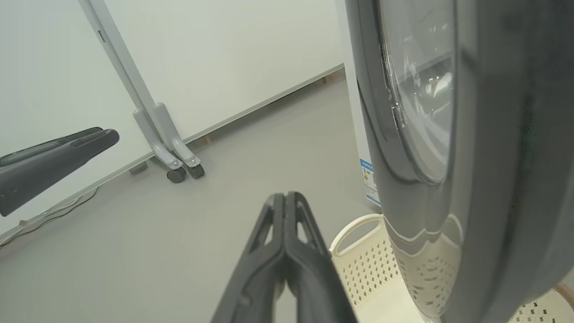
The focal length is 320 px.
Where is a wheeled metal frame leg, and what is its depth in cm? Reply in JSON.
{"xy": [175, 145], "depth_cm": 113.4}
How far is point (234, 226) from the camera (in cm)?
84.3
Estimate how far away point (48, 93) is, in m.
0.922
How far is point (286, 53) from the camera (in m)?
1.224
